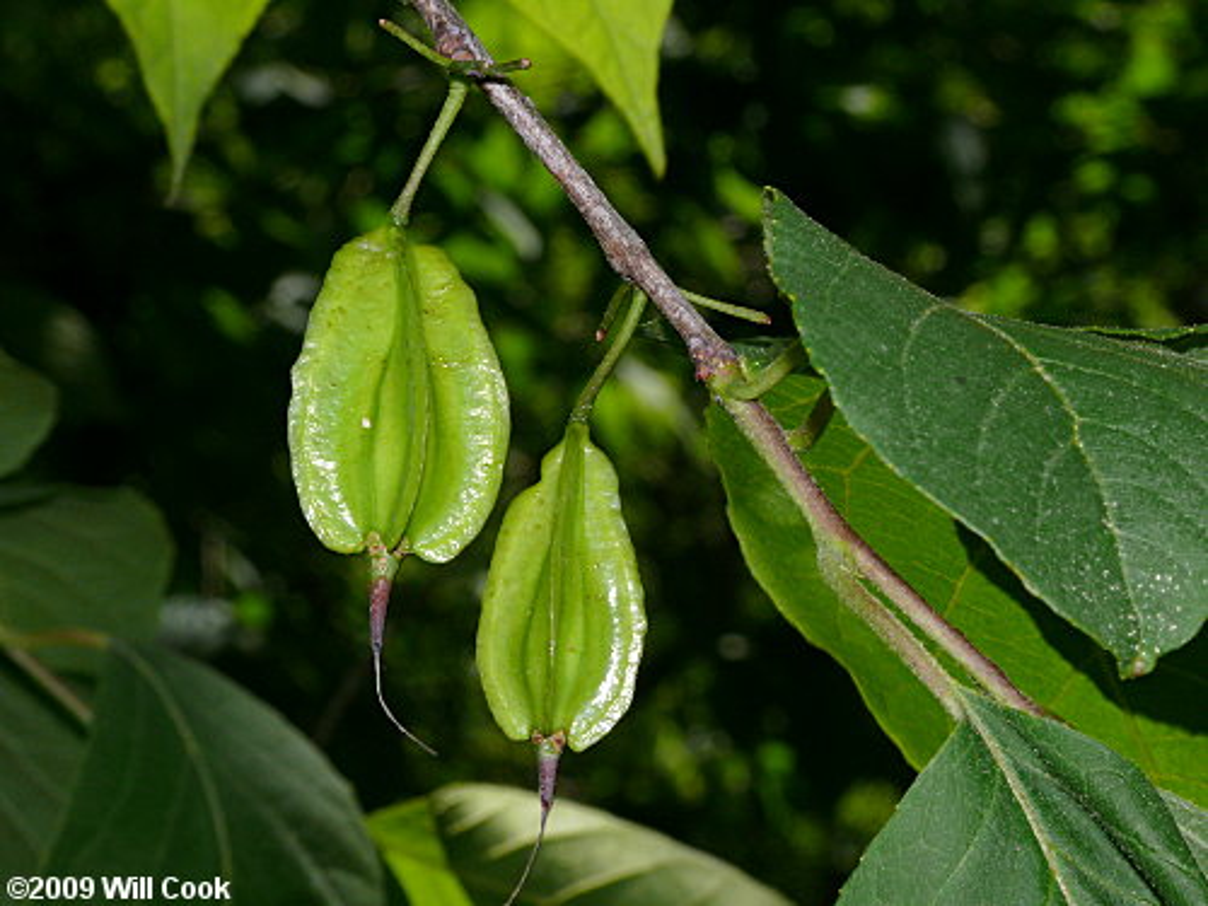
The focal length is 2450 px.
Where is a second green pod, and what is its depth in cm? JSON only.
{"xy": [564, 602], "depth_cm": 28.2}
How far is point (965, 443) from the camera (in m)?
0.240
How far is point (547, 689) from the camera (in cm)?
28.2
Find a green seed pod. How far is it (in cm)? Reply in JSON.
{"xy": [397, 404], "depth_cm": 28.1}
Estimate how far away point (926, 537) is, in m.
0.298
